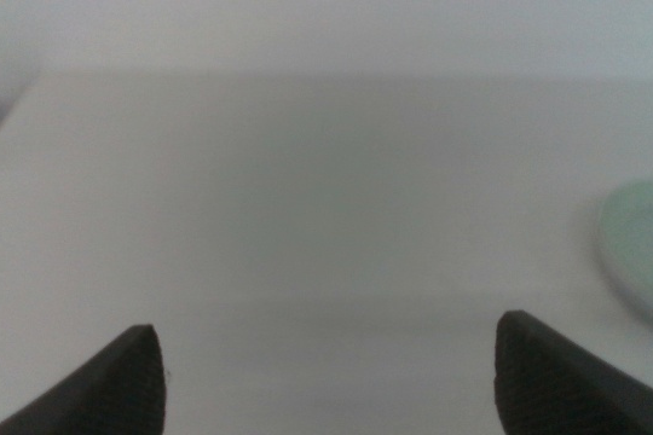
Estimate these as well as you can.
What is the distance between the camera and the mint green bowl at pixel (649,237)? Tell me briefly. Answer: It's 40.0 cm away.
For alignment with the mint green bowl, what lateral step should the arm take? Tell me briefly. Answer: Best guess: 23.9 cm to the right.
